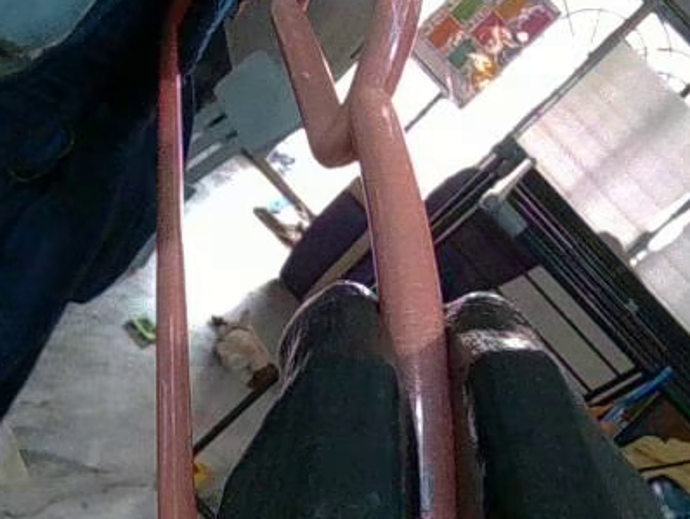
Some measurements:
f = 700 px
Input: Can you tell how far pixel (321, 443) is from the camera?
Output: 6cm
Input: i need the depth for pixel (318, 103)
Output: 12cm
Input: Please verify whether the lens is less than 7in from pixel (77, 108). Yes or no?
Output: no
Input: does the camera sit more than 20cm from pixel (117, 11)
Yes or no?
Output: yes
